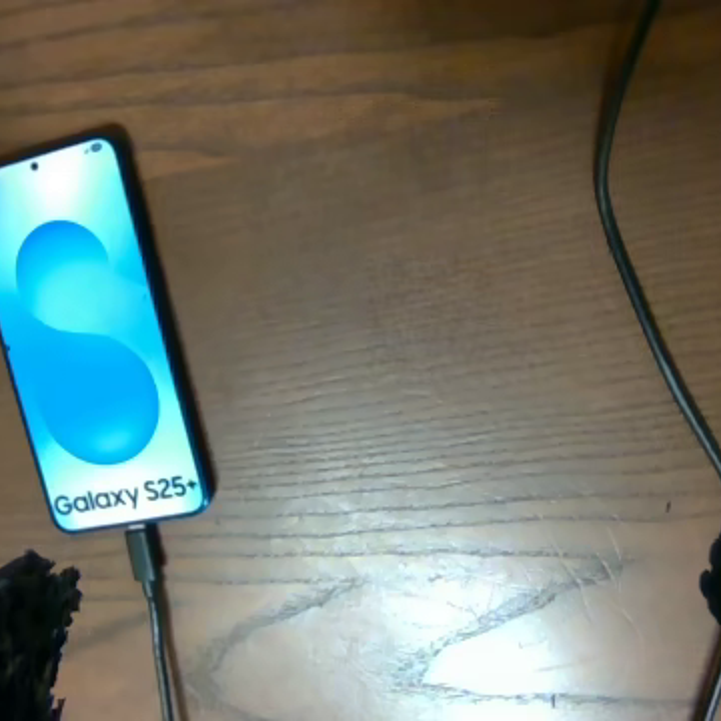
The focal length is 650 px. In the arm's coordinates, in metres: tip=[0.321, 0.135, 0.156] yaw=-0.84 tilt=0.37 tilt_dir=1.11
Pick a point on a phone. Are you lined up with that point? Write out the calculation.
Phone: pixel (87, 361)
Spot straight below the gripper: (422, 408)
Error right in the picture ≈ -0.138 m
Error up in the picture ≈ 0.017 m
Picture right, in the arm's axes = (cos(yaw), sin(yaw)) = (cos(-0.84), sin(-0.84)) = (0.667, -0.745)
Picture up, in the arm's axes = (-sin(yaw), cos(yaw)) = (0.745, 0.667)
Move = error right × picture right + error up × picture up = -0.138 × (0.667, -0.745) + 0.017 × (0.745, 0.667) = (-0.079, 0.114) m
Target = tip + move = (0.321, 0.135) + (-0.079, 0.114) = (0.242, 0.249) m
Length of the move = √((-0.079)² + 0.114²) = 0.139 m
Lined up (within 0.02 m)? 0.139 ≥ 0.02, so no
